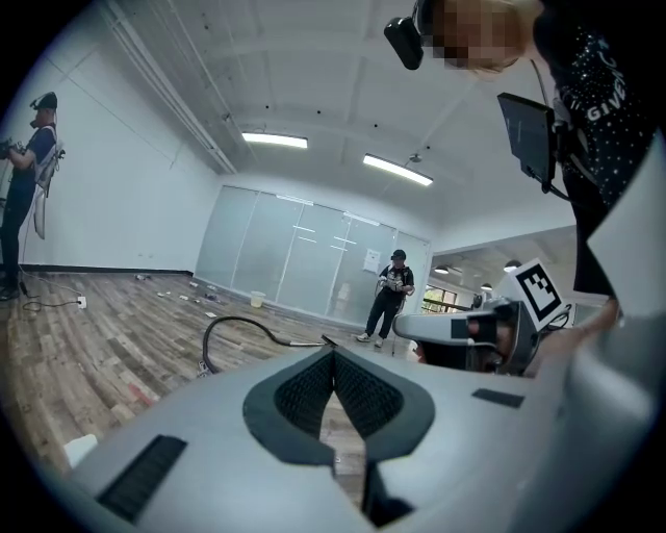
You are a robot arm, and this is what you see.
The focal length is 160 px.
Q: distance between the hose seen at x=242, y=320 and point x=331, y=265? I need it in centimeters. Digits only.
203.4

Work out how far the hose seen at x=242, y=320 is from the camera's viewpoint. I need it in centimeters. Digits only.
199.6

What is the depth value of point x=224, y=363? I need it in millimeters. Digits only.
1055

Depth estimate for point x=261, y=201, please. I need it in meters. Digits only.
3.357

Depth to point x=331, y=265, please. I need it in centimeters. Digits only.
340.0

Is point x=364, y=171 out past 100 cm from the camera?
yep

